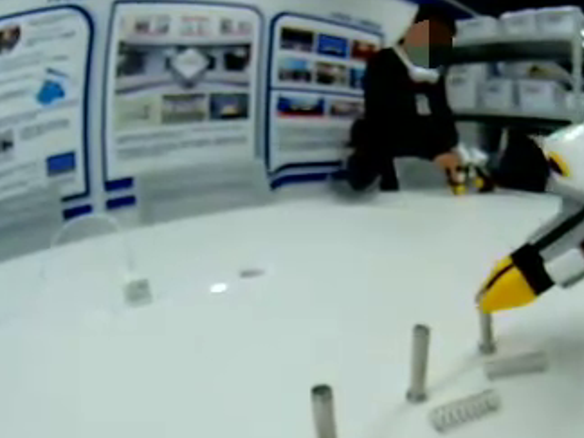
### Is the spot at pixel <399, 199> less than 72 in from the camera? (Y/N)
Y

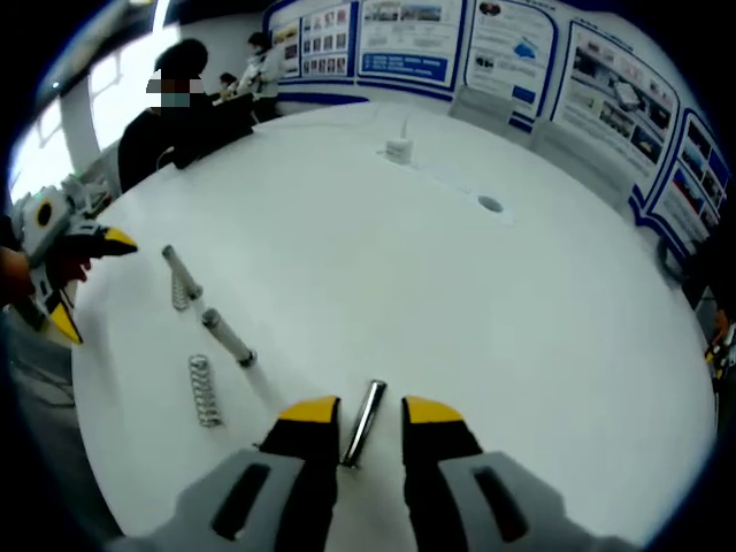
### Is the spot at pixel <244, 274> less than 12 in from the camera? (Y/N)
Y

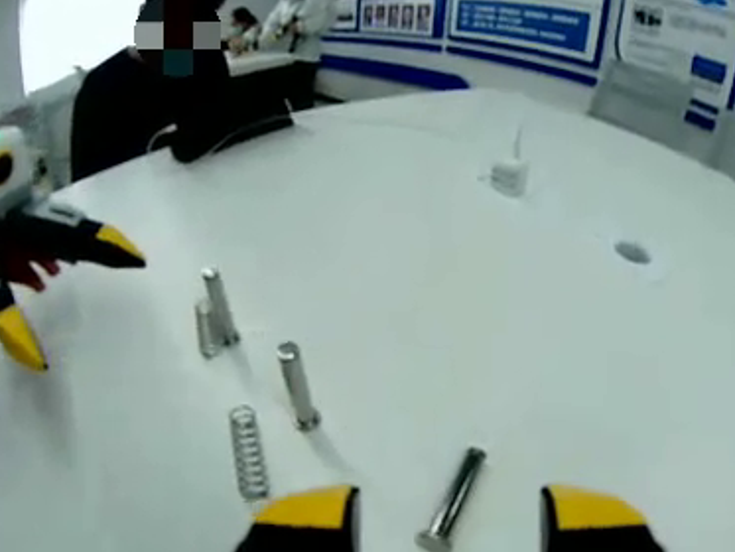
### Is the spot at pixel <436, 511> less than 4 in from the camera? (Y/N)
N

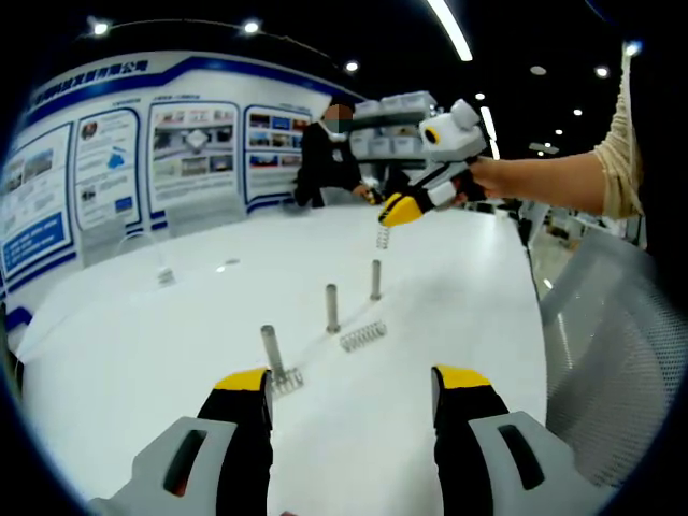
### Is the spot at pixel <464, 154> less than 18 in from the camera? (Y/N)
Y

